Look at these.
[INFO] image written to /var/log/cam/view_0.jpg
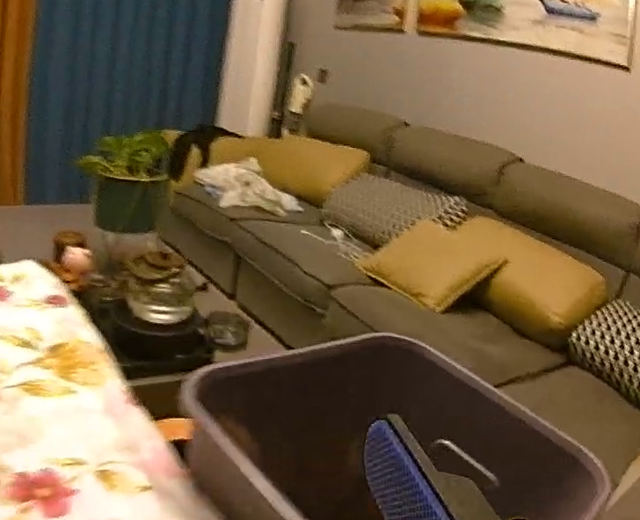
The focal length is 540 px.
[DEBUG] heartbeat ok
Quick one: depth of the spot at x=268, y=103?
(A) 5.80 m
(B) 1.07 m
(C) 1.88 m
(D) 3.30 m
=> (D) 3.30 m
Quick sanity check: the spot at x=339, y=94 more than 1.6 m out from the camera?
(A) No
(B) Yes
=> (B) Yes
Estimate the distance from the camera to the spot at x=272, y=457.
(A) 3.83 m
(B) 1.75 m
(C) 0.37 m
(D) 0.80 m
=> (C) 0.37 m
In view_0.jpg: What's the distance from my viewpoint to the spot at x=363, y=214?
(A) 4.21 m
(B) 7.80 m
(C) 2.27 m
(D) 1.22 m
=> (C) 2.27 m
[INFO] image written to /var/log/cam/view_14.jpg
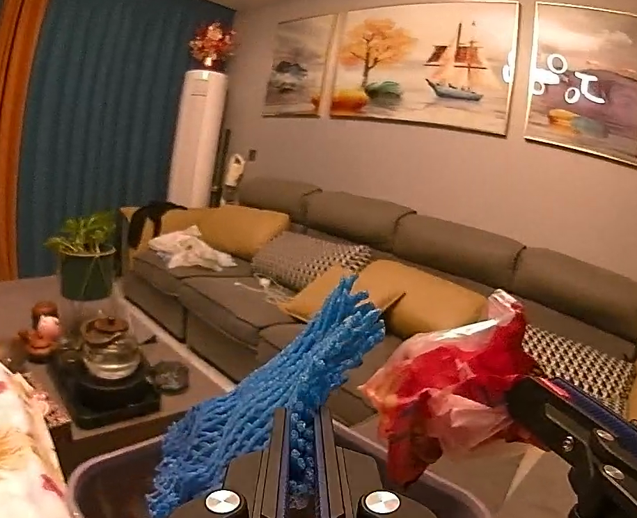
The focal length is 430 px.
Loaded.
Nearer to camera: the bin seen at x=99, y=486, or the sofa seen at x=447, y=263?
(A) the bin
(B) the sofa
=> (A) the bin
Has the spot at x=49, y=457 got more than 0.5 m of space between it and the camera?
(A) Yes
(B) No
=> (B) No
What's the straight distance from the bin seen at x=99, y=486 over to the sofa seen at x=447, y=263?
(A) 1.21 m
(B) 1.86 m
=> (B) 1.86 m
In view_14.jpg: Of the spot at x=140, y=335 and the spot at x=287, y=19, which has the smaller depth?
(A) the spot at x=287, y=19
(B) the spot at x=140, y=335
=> (B) the spot at x=140, y=335
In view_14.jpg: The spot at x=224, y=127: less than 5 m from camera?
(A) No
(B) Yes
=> (B) Yes
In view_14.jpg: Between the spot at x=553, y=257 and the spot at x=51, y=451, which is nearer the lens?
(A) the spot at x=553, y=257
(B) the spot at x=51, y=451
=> (B) the spot at x=51, y=451
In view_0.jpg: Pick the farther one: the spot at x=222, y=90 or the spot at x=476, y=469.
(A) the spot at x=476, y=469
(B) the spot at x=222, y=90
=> (B) the spot at x=222, y=90
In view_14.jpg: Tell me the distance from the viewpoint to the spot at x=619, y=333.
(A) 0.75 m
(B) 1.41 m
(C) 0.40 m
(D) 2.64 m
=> (B) 1.41 m
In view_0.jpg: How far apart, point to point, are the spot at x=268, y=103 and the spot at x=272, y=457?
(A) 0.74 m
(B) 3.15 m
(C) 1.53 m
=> (B) 3.15 m
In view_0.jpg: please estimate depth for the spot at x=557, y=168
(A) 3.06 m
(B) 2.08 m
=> (B) 2.08 m
